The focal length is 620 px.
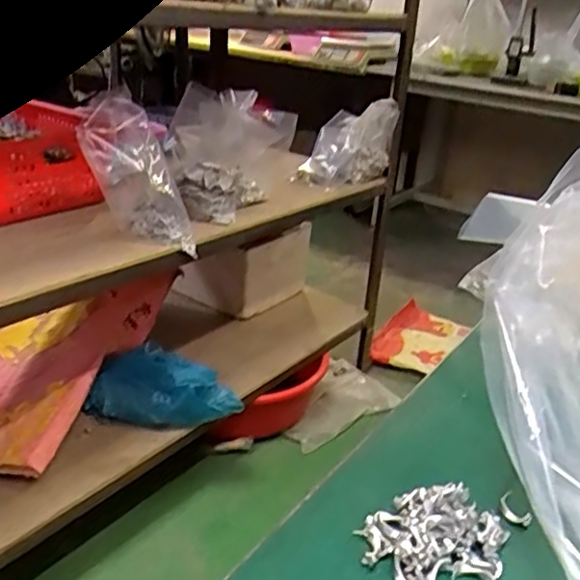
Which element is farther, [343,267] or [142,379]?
[343,267]

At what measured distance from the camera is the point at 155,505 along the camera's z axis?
1.268m

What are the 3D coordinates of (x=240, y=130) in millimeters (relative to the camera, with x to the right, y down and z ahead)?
(-131, -422, 1636)

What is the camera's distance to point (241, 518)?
1280 mm

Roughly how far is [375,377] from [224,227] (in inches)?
32.24

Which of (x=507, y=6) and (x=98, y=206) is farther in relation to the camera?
(x=507, y=6)

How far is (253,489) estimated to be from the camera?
1344 mm

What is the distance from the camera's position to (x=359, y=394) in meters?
1.659

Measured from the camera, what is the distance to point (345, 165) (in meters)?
1.443

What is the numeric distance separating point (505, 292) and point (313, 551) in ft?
0.529

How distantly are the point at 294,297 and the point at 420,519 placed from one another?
4.728 ft

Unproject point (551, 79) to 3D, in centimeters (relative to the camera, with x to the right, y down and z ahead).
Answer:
(98.4, -79.2, 232.5)

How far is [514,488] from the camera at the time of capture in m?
0.349

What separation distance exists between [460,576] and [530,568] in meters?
0.037

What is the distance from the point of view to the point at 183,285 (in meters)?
1.663

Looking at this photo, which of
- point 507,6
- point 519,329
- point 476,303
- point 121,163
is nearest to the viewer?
point 519,329

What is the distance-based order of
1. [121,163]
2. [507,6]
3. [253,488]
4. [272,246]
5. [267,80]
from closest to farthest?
[121,163] → [253,488] → [272,246] → [267,80] → [507,6]

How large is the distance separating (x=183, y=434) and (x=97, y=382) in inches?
8.07

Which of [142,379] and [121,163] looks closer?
[121,163]

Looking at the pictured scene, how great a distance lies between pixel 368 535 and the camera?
1.043ft

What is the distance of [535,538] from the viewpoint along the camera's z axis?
330 mm

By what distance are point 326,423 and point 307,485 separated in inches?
7.42

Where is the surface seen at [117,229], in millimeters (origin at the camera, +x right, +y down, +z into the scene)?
(-292, -102, 1043)
